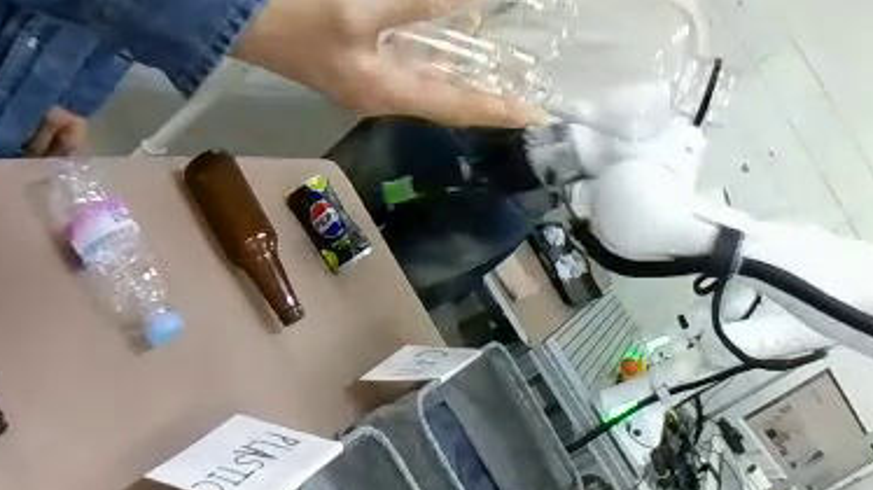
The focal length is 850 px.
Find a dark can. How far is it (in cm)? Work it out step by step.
Pixel: (327, 218)
Endpoints: (301, 185), (352, 260)
Size in pixels = sqrt((352 - 301)^2 + (260 - 185)^2) = 91 px
Physical size ≈ 11.0 cm
Distance = focal length * physical size / size in pixels = 850 * 11.0 / 91 = 102.7 cm
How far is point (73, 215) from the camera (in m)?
0.63
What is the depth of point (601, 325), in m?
2.53
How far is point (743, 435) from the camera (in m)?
2.89
